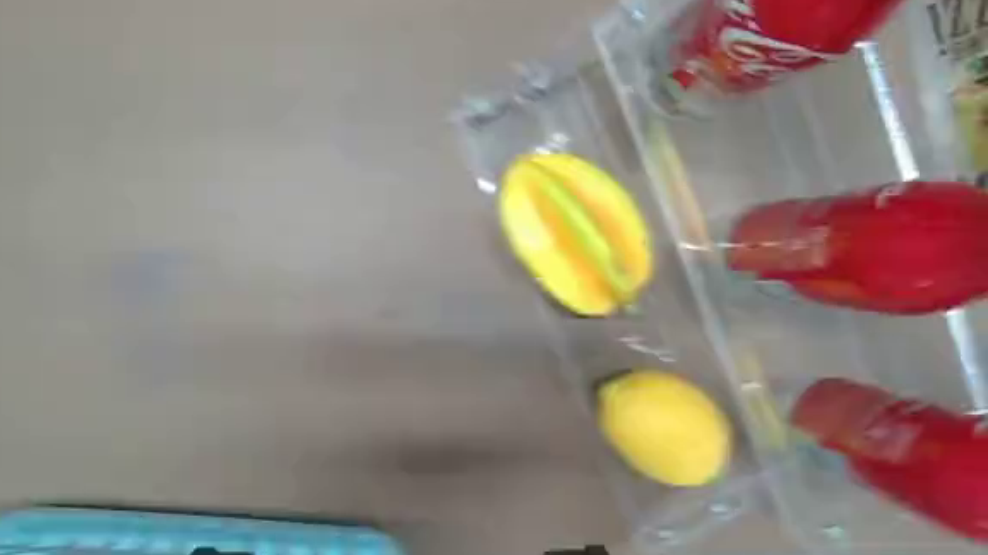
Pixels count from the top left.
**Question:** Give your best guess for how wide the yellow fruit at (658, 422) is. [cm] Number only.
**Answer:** 8.3

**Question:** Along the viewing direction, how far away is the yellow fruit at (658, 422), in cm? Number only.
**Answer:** 39.2

